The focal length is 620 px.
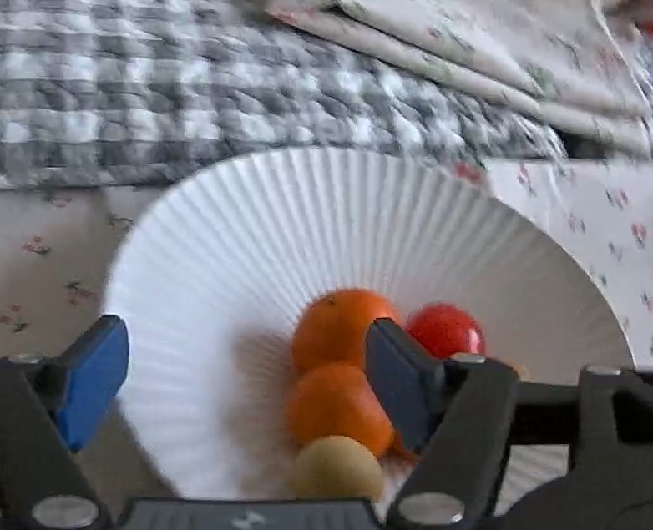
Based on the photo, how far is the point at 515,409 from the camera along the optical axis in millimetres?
94

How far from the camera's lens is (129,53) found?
309 mm

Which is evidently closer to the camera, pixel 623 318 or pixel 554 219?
pixel 623 318

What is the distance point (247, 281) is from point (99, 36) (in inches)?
6.60

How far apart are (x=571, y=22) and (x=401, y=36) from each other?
0.677 feet

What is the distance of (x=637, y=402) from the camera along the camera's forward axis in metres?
0.09

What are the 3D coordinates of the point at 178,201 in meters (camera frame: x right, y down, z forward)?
(-0.061, -0.026, 0.250)

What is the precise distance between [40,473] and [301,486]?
0.389 ft

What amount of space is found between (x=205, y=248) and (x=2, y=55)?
155 mm

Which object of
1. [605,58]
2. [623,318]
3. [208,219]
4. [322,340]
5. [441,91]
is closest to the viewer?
[322,340]

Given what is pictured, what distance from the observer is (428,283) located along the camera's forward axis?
0.948 ft

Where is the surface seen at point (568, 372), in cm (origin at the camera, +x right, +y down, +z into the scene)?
(10.4, 4.8, 25.2)

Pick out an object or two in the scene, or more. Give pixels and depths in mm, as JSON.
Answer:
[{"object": "red fruit", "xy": [447, 330], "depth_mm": 243}]

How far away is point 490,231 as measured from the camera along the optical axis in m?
0.30

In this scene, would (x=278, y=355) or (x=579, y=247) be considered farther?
(x=579, y=247)

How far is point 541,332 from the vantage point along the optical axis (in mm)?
268

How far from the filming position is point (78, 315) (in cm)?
24.1

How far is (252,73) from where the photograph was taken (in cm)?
33.2
